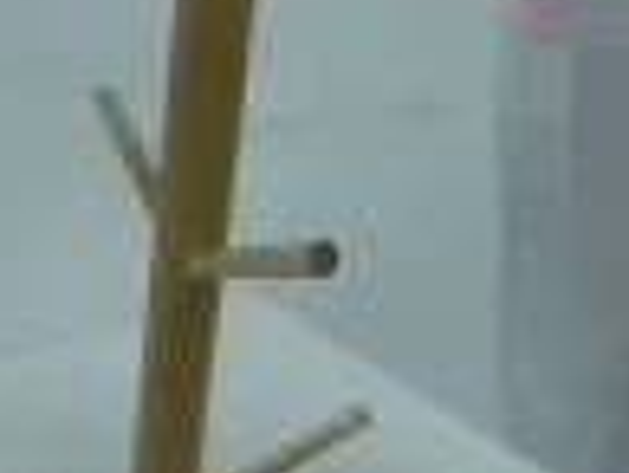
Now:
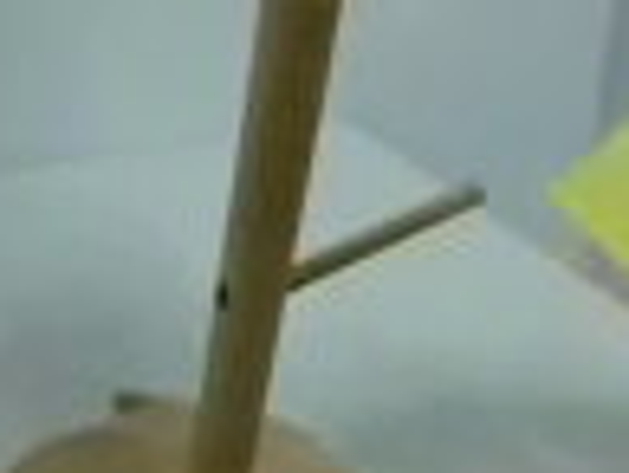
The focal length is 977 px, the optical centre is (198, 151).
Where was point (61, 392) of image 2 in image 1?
out of view
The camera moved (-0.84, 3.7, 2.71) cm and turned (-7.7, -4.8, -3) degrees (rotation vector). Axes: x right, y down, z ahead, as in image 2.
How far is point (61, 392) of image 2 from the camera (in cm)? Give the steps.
Same point in image 1: out of view, so can't triangulate
Depth ~ 41.5 cm
